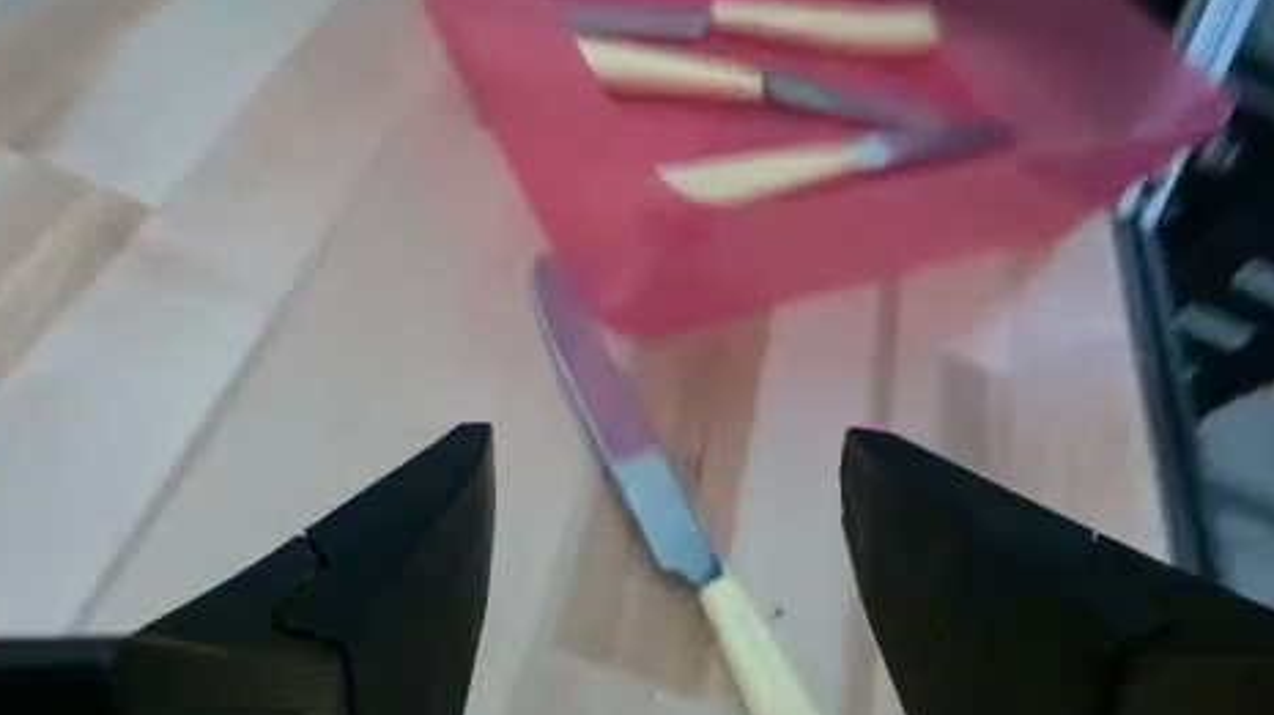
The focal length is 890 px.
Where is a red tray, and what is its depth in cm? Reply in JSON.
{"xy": [801, 220], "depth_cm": 23.8}
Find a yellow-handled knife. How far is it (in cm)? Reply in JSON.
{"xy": [678, 549], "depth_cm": 22.0}
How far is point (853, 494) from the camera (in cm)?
10.3
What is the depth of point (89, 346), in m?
0.209
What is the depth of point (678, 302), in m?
0.247
